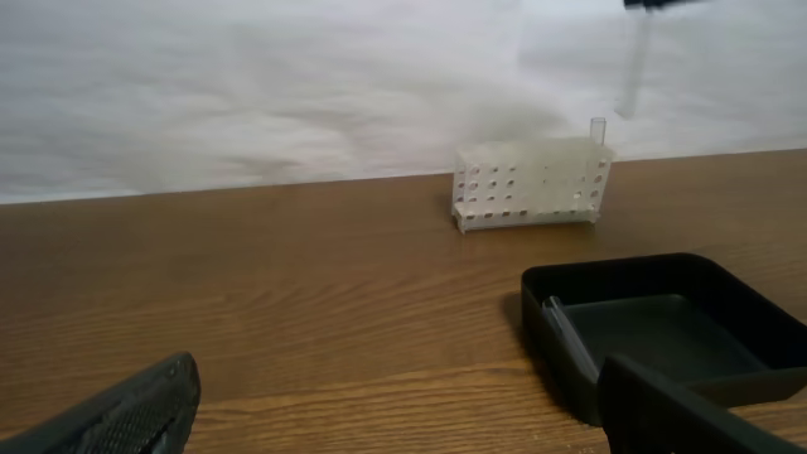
The camera sees the black tray at (662, 309) at a depth of 37.1 centimeters.
The left-right offset of the black tray at (662, 309) with respect to the end effector is 23.8 centimeters right.
